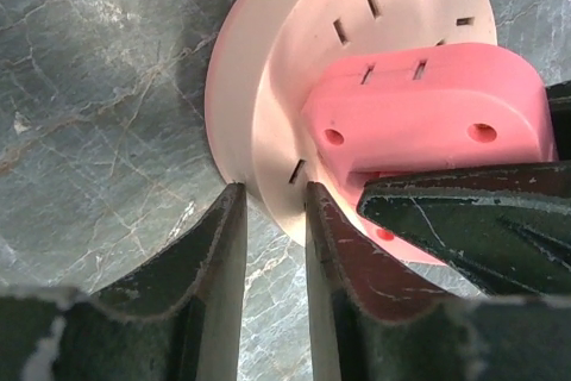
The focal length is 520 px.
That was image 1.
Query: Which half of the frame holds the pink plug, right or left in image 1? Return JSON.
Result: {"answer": "right"}
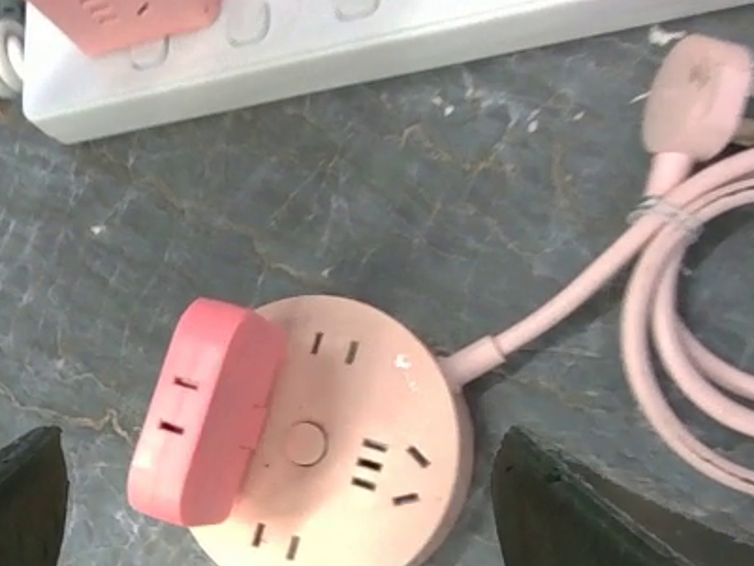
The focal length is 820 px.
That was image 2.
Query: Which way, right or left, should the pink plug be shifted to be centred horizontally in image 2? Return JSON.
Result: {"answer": "right"}
